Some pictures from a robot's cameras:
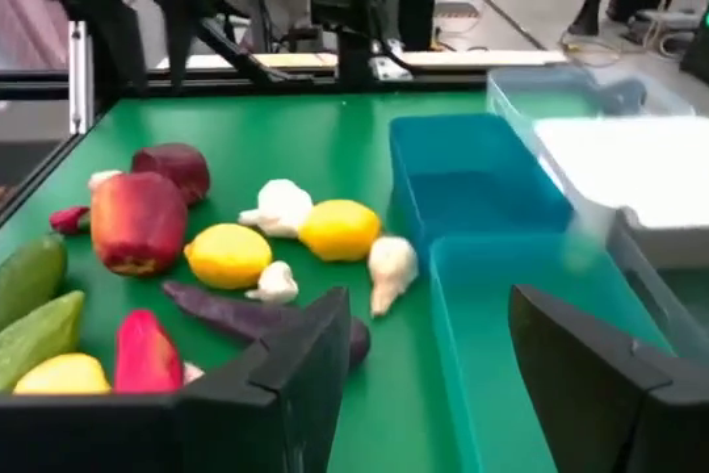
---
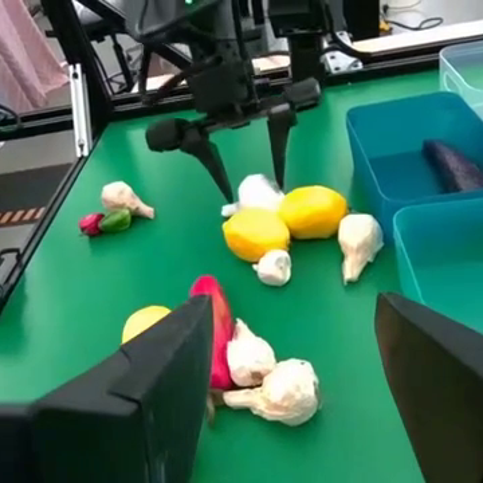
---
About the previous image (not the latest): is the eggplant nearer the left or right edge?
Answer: left
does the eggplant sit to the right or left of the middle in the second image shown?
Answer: right
